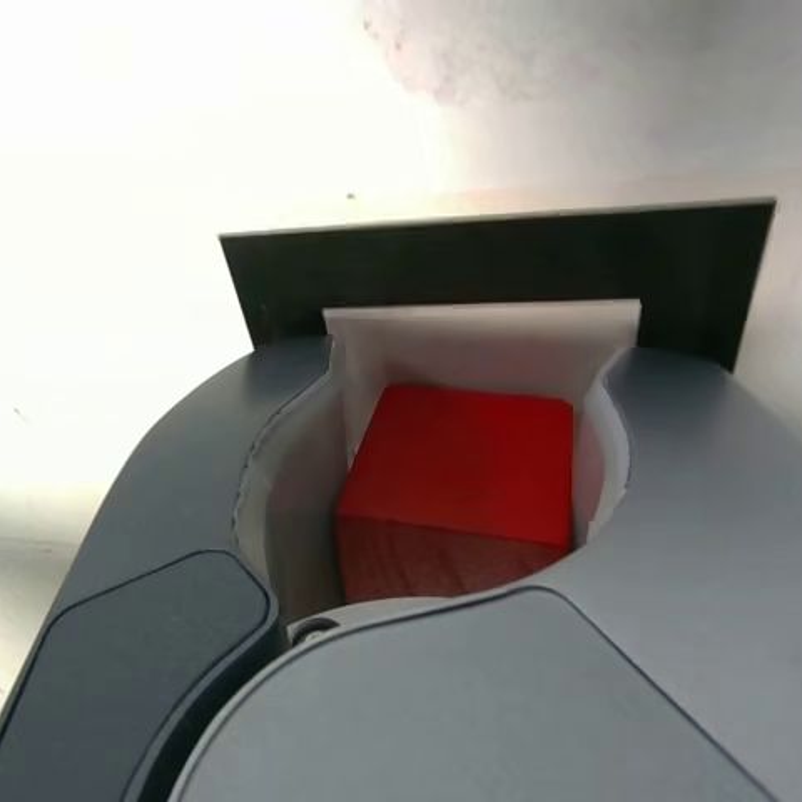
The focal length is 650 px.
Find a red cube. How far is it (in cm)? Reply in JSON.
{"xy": [455, 502], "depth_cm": 11.1}
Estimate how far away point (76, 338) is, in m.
0.16
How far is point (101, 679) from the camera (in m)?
0.06
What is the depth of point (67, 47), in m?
0.11
